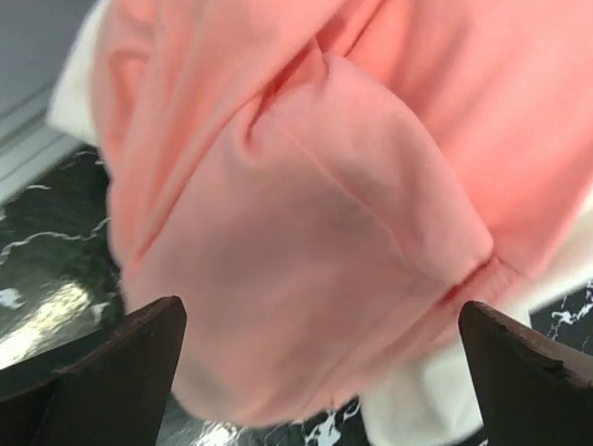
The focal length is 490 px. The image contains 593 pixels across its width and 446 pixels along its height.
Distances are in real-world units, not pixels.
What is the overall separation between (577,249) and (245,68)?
0.123m

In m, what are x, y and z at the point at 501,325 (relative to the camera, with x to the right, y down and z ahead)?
(0.051, 0.025, 0.117)

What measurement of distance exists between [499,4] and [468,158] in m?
0.045

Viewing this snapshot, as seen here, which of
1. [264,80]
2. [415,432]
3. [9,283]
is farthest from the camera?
[9,283]

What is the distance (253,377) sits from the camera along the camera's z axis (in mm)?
184

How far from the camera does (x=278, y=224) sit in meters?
0.151

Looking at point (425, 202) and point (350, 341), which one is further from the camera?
point (350, 341)

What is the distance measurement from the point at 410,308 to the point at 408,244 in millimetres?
22

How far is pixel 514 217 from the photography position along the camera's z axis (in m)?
0.154

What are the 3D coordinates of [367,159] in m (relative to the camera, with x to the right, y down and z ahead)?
(0.020, -0.018, 0.138)

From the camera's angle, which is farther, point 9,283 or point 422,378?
point 9,283

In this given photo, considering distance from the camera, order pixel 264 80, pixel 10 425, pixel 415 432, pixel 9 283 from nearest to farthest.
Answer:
pixel 10 425 → pixel 264 80 → pixel 415 432 → pixel 9 283

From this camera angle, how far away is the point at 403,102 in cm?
14.0

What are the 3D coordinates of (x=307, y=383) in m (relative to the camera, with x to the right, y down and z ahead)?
(0.004, 0.060, 0.179)

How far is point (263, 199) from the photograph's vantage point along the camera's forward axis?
14.7cm

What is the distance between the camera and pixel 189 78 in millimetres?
150

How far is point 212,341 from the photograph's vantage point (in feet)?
0.595

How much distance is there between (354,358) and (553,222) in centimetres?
7.9

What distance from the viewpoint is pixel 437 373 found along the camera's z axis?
0.166 meters

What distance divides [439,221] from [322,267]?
0.129ft

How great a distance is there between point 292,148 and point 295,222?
0.91 inches

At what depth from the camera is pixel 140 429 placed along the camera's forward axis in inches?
4.55
